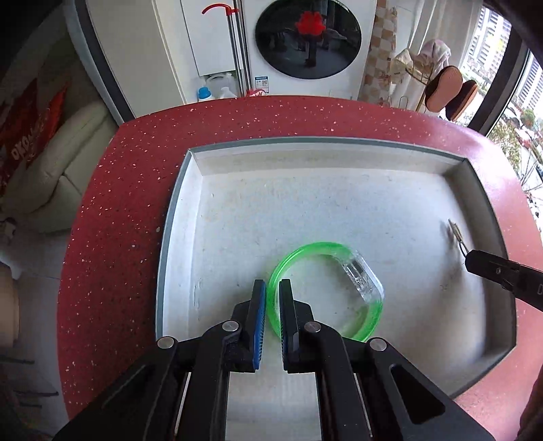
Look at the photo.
> Depth estimate for the spot at pixel column 335, row 296, please. Measure in centimeters. Leave out the unit.
13.1
> camera to the spot at pixel column 236, row 196 distance pls
Measure in centimeters. Leave out the unit.
16.8
> Length of the straight line joining the spot at pixel column 295, row 374 and the spot at pixel column 339, row 108? Measure in centimeters. Leave out the unit.
28.3
> How much distance separates the camera from the spot at pixel column 295, row 374? Measure in centimeters. Leave out the unit.
11.1
> Work out how far the spot at pixel column 207, row 219 is from the camera's viewpoint. Measure in centimeters. Leave out the unit.
16.0
> Is it the spot at pixel column 339, row 108 or the spot at pixel column 213, row 249 that's closer to the camera?
spot at pixel column 213, row 249
> is the camera less than 10 cm away from the spot at pixel column 438, row 129
True or false?
False.
